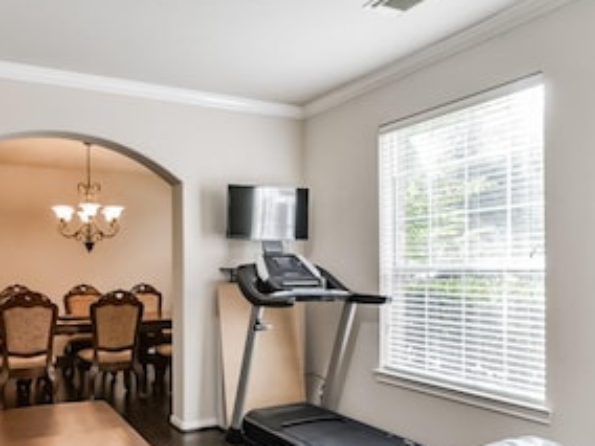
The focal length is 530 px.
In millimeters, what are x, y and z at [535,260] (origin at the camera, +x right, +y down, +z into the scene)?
(1228, 217, 3170)

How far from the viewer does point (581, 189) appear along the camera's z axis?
297 cm

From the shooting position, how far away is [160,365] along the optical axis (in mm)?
5650

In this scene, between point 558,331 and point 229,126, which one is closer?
point 558,331

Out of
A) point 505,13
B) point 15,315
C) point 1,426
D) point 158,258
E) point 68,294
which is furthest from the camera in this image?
point 158,258

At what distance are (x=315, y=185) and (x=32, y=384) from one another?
324 centimetres

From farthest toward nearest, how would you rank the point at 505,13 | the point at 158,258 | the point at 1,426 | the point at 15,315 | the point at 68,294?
the point at 158,258
the point at 68,294
the point at 15,315
the point at 505,13
the point at 1,426

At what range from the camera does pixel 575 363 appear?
2946 mm

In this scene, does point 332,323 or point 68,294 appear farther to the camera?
point 68,294

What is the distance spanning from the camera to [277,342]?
14.5 ft

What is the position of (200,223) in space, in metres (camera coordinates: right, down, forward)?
(-0.83, 0.01, 4.29)

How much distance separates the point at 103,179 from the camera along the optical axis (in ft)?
24.1

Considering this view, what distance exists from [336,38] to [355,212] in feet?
4.55

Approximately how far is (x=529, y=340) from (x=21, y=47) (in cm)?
348

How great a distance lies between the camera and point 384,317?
4048 mm

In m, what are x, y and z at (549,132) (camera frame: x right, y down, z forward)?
(1.26, -0.45, 3.11)

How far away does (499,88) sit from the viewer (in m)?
3.37

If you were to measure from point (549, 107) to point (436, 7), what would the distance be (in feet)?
2.64

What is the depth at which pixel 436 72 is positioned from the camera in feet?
12.4

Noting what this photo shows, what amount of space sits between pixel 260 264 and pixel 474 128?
5.31 feet

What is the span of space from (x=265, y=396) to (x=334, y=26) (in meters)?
2.77

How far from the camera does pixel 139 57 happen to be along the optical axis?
11.5 feet
